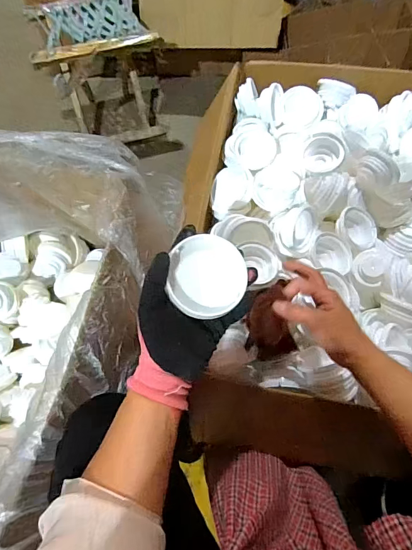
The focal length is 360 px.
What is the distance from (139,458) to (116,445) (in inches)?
1.06

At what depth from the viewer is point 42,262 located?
88.1 cm

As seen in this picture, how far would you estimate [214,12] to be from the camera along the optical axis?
984mm

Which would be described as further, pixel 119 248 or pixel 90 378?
pixel 119 248

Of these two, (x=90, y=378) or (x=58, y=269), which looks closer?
(x=90, y=378)

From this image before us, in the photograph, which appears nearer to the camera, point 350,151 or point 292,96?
point 350,151

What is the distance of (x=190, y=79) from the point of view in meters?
1.254

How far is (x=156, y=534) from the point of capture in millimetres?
304

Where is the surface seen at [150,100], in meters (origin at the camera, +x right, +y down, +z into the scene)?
(-0.190, -0.591, 1.211)

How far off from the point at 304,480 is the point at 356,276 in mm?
356

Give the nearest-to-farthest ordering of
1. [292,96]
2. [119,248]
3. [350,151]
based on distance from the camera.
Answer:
[119,248], [350,151], [292,96]

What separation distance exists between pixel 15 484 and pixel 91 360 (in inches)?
6.96

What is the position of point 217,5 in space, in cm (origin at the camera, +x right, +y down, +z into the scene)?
(3.3, -73.4, 97.4)

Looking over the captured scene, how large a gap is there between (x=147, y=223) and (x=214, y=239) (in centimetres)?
32.7

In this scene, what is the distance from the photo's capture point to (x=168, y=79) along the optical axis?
4.082 feet

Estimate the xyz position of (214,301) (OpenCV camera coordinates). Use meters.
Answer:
(0.009, 0.028, 0.380)

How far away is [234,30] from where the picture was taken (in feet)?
3.294

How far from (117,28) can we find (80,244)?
21.88 inches

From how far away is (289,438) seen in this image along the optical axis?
2.123 feet

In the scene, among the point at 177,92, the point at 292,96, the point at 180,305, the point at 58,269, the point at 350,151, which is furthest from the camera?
the point at 177,92

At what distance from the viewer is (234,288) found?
0.384m

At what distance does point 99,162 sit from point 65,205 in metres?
0.120

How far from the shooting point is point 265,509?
0.479m
